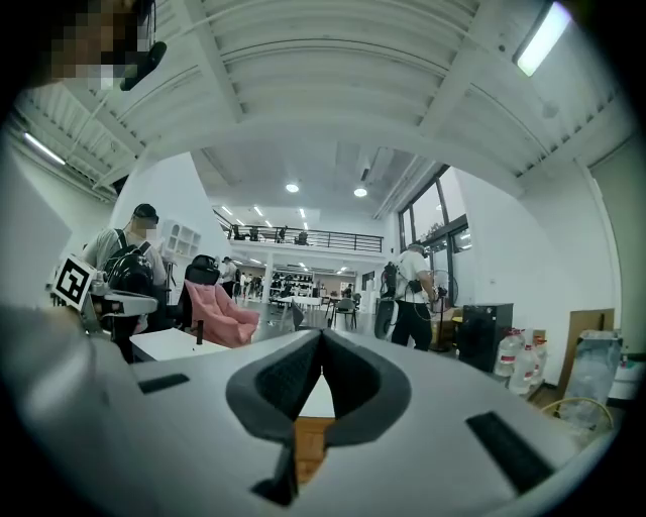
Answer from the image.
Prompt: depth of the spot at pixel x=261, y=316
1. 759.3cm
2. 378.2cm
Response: 2

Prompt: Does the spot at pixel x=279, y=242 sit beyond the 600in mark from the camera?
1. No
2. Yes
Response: 1

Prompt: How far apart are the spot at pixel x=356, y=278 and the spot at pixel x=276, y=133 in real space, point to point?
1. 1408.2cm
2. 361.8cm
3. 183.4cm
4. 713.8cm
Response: 4

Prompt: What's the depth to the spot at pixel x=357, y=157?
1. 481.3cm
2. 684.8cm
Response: 1

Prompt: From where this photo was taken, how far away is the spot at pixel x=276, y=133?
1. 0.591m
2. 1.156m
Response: 2

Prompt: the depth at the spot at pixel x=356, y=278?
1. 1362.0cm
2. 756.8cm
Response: 2

